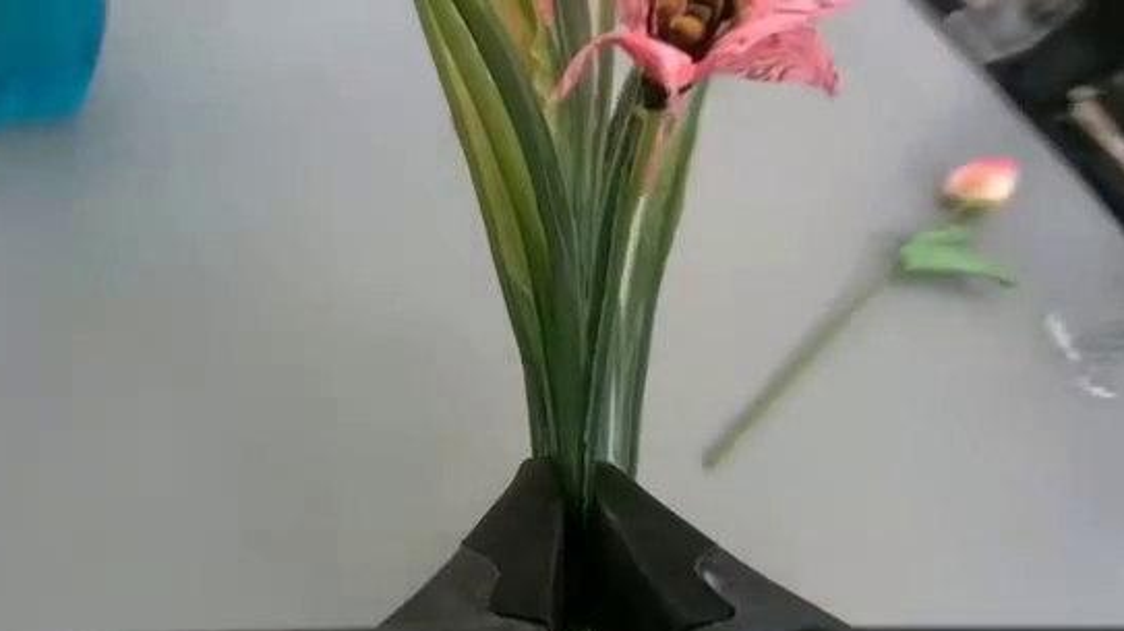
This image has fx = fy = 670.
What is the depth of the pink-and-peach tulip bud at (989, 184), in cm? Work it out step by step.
Actual span ~ 4.3 cm
Edge pixels: (944, 184), (1017, 184)
Apparent span = 1017 - 944 = 73 px
Distance = focal length * actual span / apparent span = 670 * 4.3 / 73 = 39.5 cm
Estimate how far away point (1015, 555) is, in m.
0.309
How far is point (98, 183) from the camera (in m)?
0.217
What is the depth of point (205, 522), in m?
0.188
